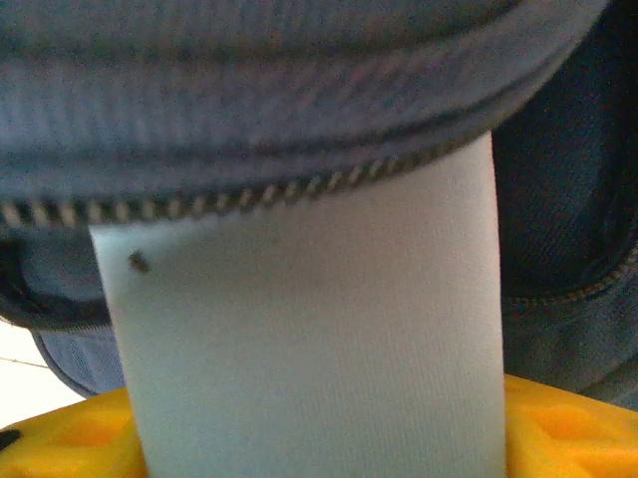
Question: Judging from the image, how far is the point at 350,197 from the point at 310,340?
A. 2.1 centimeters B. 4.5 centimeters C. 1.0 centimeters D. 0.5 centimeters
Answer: A

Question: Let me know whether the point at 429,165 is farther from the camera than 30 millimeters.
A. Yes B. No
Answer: A

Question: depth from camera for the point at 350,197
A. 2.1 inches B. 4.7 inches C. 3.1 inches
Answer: A

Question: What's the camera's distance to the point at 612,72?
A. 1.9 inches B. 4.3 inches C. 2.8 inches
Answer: B

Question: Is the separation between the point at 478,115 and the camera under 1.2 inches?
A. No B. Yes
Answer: A

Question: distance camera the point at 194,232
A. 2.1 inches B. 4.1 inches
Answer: A

